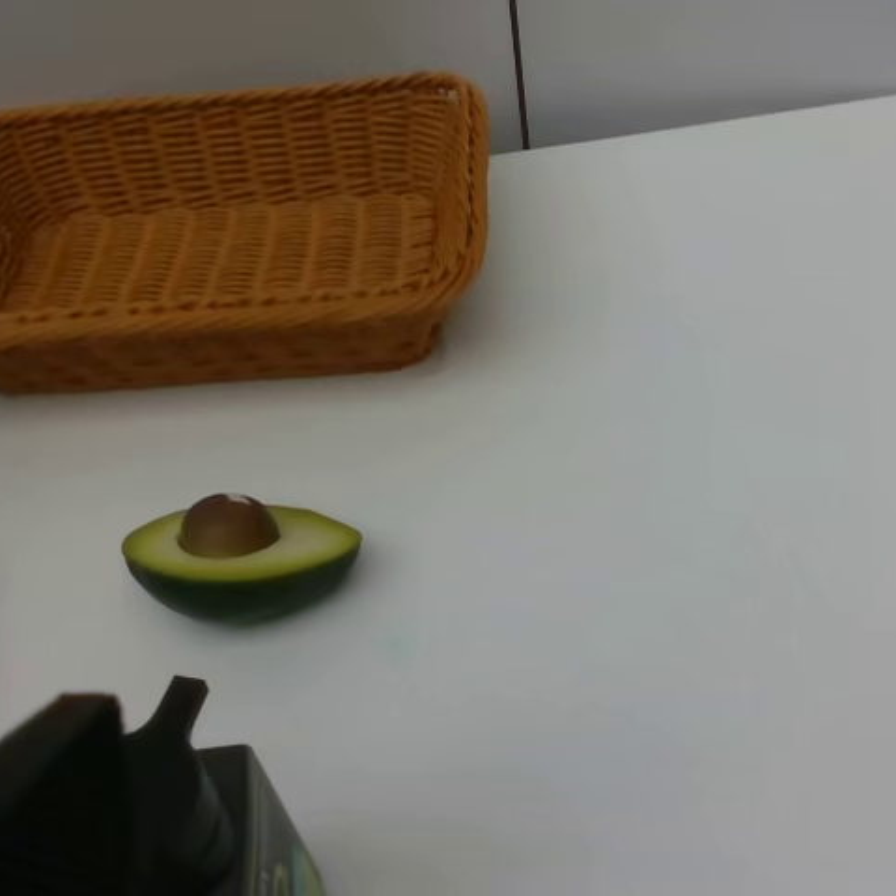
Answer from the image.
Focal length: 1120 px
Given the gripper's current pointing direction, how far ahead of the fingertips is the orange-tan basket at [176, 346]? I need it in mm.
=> Roughly 400 millimeters.
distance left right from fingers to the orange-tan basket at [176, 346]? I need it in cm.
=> 14.6 centimeters left.
